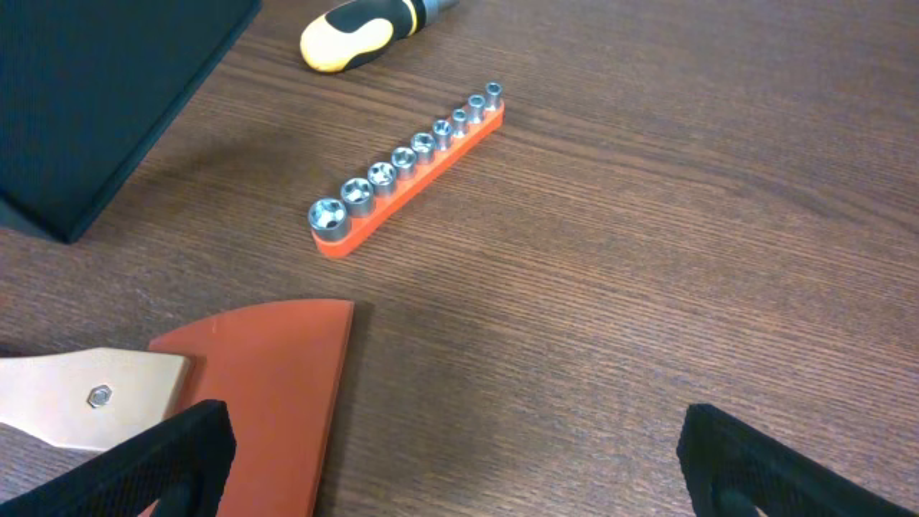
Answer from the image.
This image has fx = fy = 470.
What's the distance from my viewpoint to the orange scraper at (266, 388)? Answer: 0.171 metres
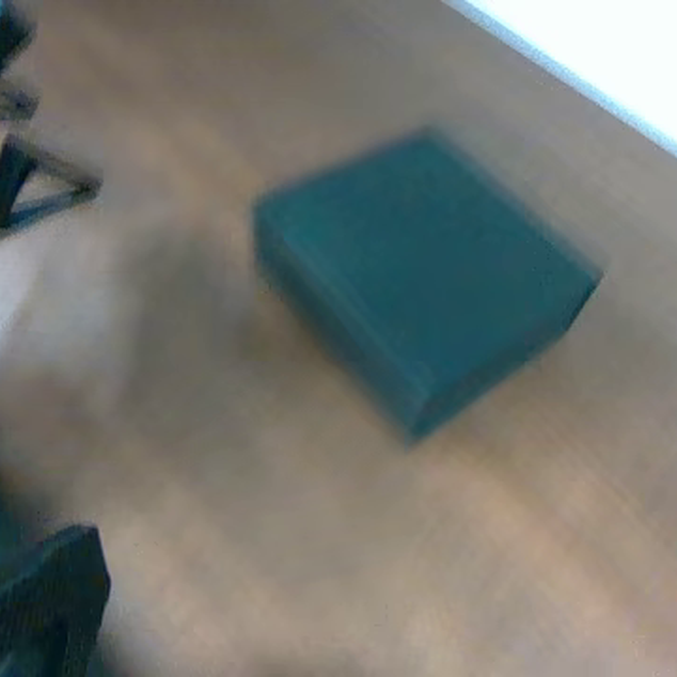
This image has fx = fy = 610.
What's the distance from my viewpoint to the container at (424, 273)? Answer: 0.433 metres
